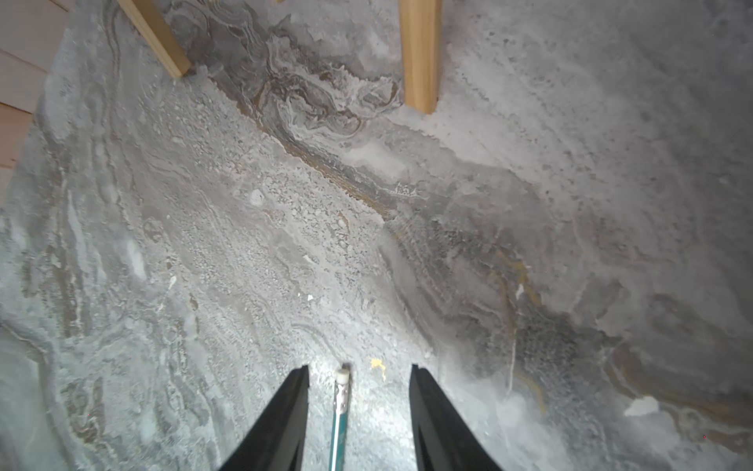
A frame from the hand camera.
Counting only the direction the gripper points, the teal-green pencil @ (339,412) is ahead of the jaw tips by 24 mm.
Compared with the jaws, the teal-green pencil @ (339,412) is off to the left.
